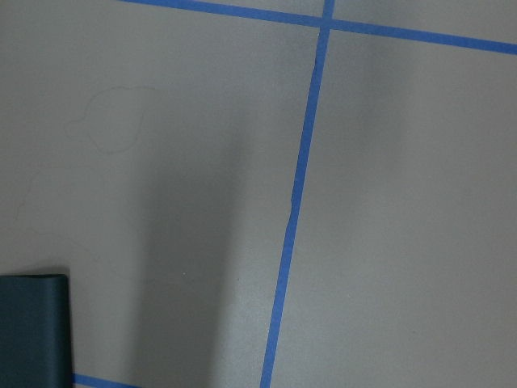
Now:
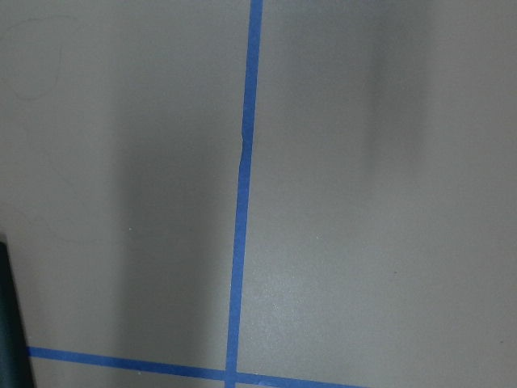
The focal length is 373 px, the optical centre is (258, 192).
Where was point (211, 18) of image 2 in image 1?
[275, 103]
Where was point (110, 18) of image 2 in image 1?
[189, 94]
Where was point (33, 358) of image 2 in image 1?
[77, 384]
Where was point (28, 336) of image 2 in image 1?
[75, 364]
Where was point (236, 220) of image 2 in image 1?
[279, 274]
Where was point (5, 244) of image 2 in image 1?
[67, 277]
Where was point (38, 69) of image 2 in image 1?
[121, 128]
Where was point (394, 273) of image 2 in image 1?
[413, 334]
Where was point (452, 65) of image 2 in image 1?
[472, 162]
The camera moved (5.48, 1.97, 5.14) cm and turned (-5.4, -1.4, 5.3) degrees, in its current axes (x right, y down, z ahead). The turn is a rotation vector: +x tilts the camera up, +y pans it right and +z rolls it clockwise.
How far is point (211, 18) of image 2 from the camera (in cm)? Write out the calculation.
Same point in image 1: (275, 103)
Lens distortion: small
With the camera's turn undone = (275, 103) rotated by (5.4, 1.4, -5.3) degrees = (275, 63)
Disparity in x = 275 - 211 = 64 px
Pixels from centre = 275 - 258 = 17 px
Depth = (focal length · move right - pixels from centre · move ahead) / disparity = (373 · 5.48 - 17 · 5.14) / 64 = (2044.04 - 87.38) / 64 = 1956.66 / 64 = 30.6 cm
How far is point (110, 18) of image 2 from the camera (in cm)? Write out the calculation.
Same point in image 1: (189, 94)
Lens distortion: small
With the camera's turn undone = (189, 94) rotated by (5.4, 1.4, -5.3) degrees = (186, 63)
Disparity in x = 186 - 110 = 76 px
Pixels from centre = 186 - 258 = -72 px
Depth = (focal length · move right - pixels from centre · move ahead) / disparity = (373 · 5.48 - (-72) · 5.14) / 76 = (2044.04 - (-370.08)) / 76 = 2414.12 / 76 = 31.8 cm
